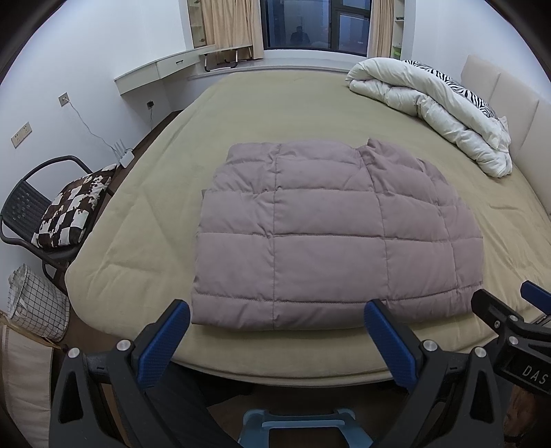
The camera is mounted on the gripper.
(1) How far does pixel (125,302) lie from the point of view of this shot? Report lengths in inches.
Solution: 11.3 inches.
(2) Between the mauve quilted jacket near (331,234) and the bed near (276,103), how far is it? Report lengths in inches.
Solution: 29.8 inches.
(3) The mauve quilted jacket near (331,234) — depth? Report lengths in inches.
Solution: 10.0 inches.
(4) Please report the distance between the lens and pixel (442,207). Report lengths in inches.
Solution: 11.0 inches.
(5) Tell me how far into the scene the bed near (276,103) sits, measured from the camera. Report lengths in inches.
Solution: 30.1 inches.
